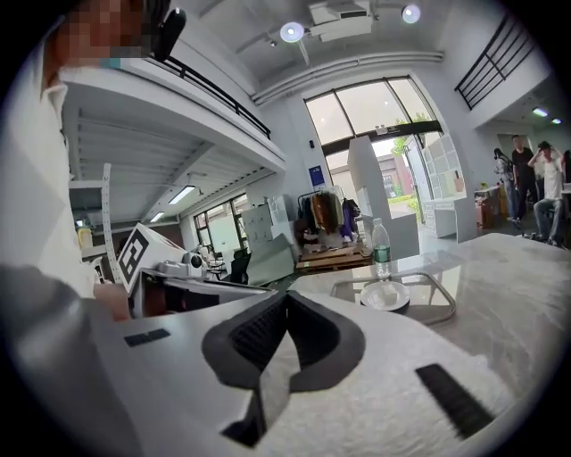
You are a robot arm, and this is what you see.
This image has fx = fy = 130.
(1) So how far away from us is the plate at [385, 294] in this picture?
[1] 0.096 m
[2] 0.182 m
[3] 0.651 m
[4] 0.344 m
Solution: 4
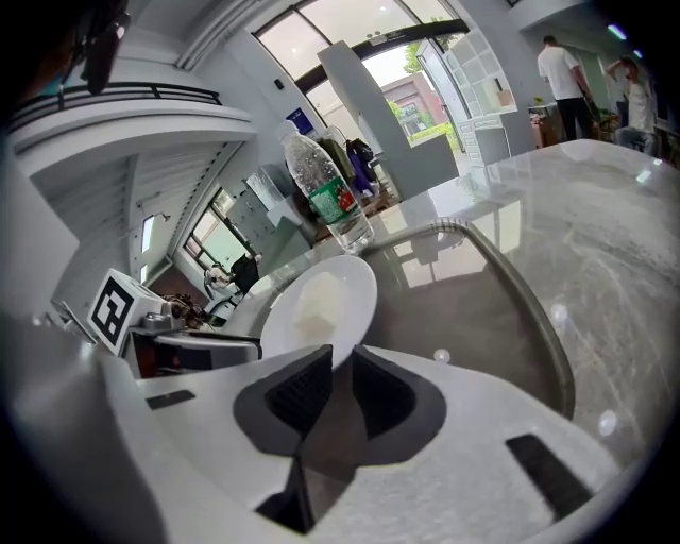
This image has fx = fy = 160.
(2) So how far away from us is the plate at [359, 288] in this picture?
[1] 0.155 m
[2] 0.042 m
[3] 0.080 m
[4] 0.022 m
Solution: 1
